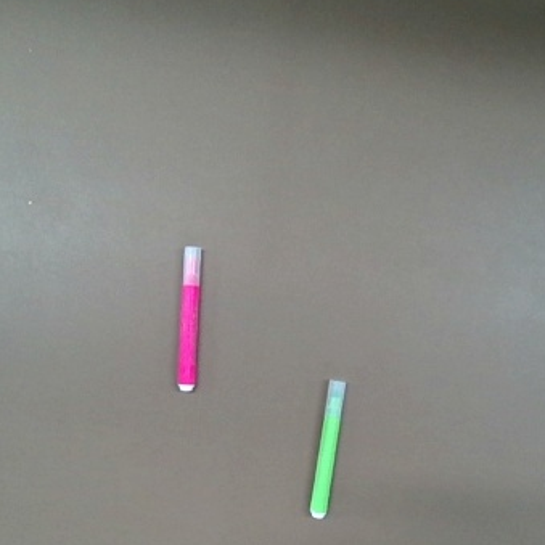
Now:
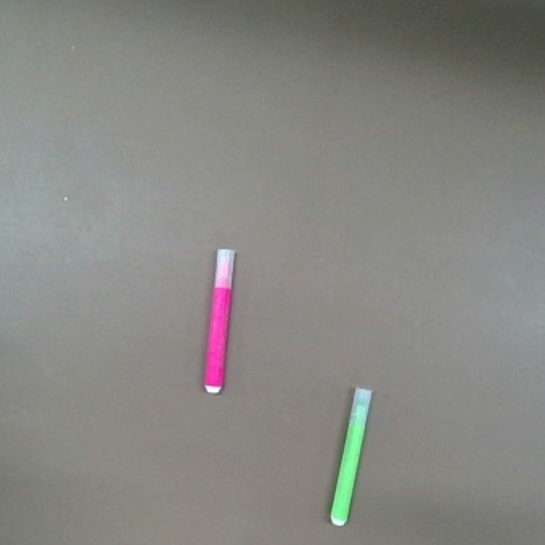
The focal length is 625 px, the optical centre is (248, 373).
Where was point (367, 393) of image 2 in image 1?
[341, 384]
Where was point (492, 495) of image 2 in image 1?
[472, 483]
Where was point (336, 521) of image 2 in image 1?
[316, 515]
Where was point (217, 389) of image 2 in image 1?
[190, 387]
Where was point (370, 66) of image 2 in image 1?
[330, 56]
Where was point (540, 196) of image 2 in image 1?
[507, 180]
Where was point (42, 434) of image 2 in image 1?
[17, 440]
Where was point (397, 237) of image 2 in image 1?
[365, 226]
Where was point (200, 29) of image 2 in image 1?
[157, 26]
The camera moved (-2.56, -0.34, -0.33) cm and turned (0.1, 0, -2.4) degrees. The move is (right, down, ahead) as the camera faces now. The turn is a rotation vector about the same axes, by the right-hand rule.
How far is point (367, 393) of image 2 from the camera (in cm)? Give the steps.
Same point in image 1: (341, 384)
Lens distortion: small
Without the rotation = (341, 384) rotated by (-0.1, 0, 2.4) degrees = (340, 389)
Disparity in x = 340 - 367 = -27 px
Pixels from centre = 340 - 248 = 92 px
Depth = (focal length × move right - pixels from centre × move ahead) / disparity = (625 × (-2.56) - 92 × (-0.33)) / (-27) = (-1600 - (-30.36)) / (-27) = -1569.64 / (-27) = 58.1 cm
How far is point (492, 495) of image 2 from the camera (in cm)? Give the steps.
Same point in image 1: (472, 483)
Lens distortion: small
Without the rotation = (472, 483) rotated by (-0.1, 0, 2.4) degrees = (467, 493)
Disparity in x = 467 - 492 = -25 px
Pixels from centre = 467 - 248 = 219 px
Depth = (focal length × move right - pixels from centre × move ahead) / disparity = (625 × (-2.56) - 219 × (-0.33)) / (-25) = (-1600 - (-72.27)) / (-25) = -1527.73 / (-25) = 61.1 cm
